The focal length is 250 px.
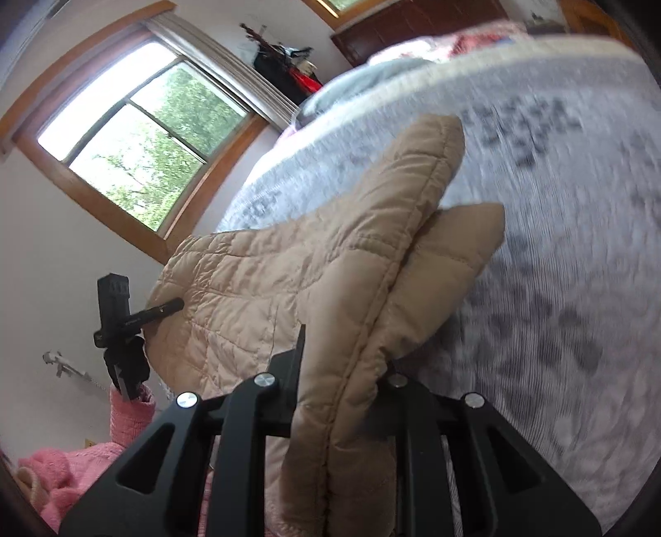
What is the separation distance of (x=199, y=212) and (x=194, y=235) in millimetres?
156

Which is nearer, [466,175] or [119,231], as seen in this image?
[466,175]

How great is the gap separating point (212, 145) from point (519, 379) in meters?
2.137

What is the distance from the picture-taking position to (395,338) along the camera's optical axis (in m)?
0.081

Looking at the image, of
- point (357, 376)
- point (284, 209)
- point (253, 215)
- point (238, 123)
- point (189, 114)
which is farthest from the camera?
point (238, 123)

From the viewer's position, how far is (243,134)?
1.728 metres

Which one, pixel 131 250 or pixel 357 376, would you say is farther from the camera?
pixel 131 250

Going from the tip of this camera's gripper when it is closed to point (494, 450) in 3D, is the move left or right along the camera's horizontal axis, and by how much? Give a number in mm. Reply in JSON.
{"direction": "right", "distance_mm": 46}

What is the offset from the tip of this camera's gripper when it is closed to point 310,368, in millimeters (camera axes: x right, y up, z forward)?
(-8, 6, -54)

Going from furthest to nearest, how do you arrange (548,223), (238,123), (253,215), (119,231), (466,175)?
(238,123), (119,231), (253,215), (466,175), (548,223)

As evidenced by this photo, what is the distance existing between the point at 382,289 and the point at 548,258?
17.9 cm

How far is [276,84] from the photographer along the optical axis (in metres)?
1.800

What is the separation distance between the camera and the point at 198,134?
1.564m

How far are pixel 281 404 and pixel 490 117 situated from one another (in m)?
0.411

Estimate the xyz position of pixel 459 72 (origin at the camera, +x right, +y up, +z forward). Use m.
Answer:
(0.279, 0.436, 0.373)

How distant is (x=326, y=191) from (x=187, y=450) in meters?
0.450

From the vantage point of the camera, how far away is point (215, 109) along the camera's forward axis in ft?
5.453

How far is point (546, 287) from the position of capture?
0.149 metres

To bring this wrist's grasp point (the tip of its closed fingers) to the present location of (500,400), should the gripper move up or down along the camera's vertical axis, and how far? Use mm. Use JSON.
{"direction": "down", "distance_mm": 55}

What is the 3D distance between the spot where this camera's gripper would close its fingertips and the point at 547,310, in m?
0.164

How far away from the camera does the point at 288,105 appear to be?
1.858 meters

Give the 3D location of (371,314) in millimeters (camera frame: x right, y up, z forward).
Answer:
(13, -14, 83)

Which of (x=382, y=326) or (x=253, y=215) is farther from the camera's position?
(x=253, y=215)

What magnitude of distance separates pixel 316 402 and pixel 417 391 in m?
0.033

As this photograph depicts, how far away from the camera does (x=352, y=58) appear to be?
1.944 meters

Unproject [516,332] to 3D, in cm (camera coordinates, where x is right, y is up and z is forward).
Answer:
(14.1, -4.6, 15.2)

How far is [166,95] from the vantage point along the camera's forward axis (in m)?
1.314
